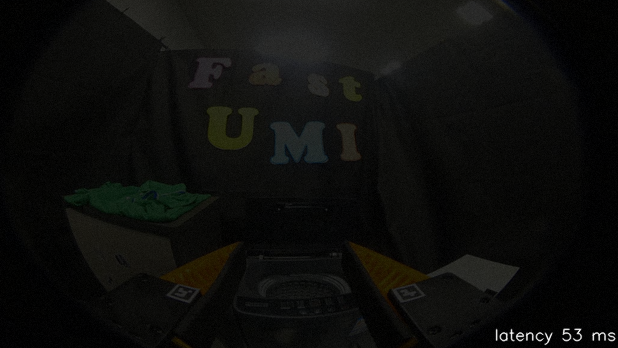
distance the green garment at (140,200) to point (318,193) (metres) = 1.016
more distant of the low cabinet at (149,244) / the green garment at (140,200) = green garment
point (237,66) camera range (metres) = 1.154
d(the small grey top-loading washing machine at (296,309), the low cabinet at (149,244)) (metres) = 0.358
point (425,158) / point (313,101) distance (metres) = 0.839
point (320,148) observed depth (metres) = 1.245
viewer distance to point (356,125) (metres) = 1.351
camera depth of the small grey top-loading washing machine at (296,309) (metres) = 0.358
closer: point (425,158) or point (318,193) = point (425,158)
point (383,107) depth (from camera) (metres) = 1.326
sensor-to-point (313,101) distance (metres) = 1.270
